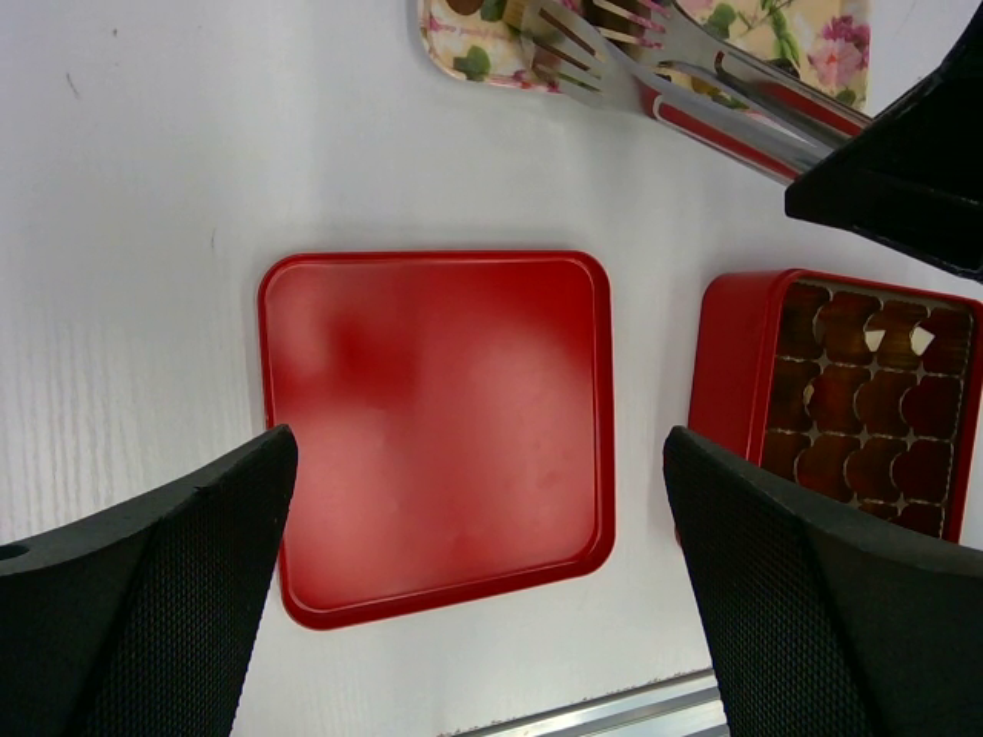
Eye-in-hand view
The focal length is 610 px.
<question>If someone pokes the left side of the red lid from the camera's perspective, does it slide farther or closer with respect to the brown gridded insert?
A: closer
B: farther</question>
<answer>A</answer>
<question>If the robot finishes with the red lid and moves on to the brown gridded insert, is its sideways motion in the image to the left or right?
A: left
B: right</question>
<answer>B</answer>
